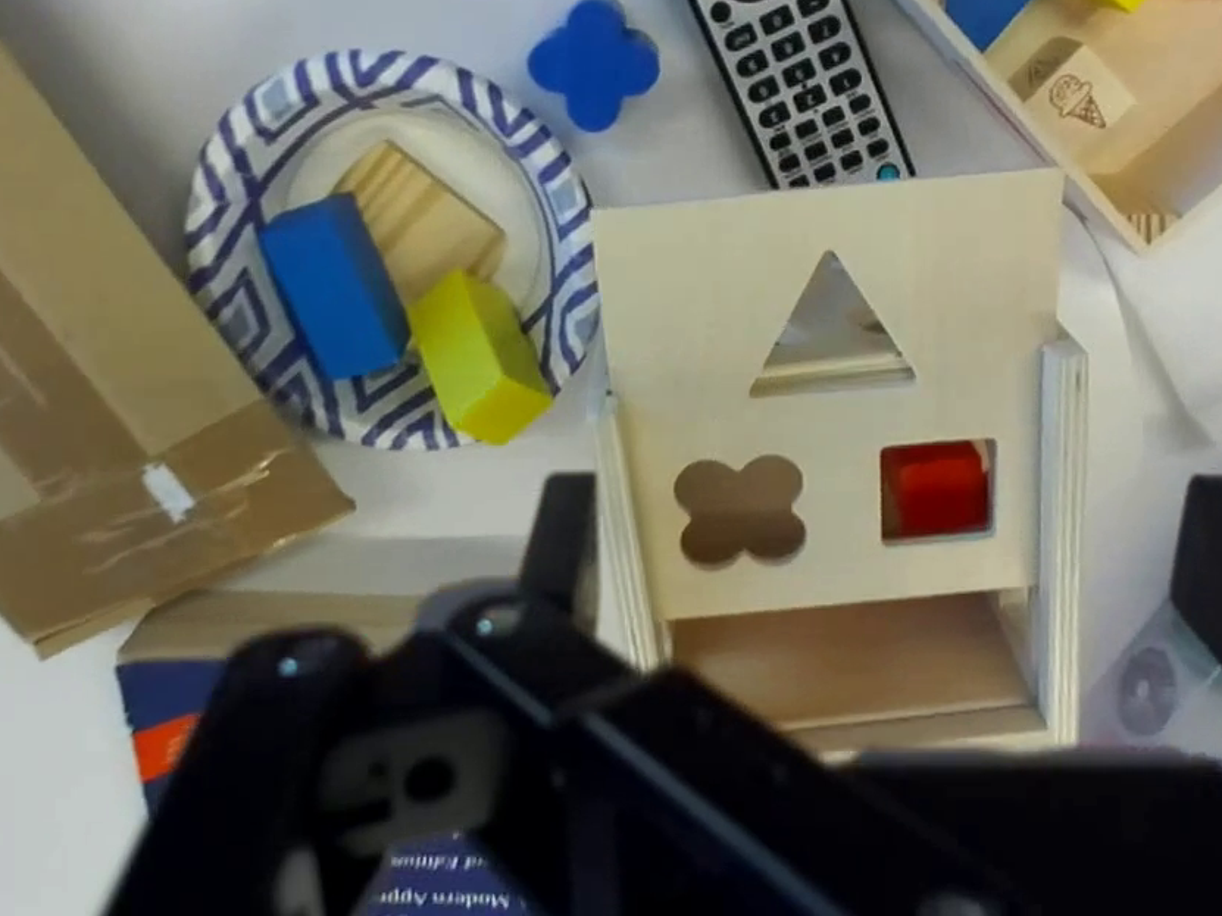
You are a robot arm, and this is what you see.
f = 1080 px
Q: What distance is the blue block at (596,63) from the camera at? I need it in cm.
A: 35.3
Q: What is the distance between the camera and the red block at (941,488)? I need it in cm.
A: 32.2
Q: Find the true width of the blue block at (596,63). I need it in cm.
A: 3.2
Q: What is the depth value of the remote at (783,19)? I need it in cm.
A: 36.6
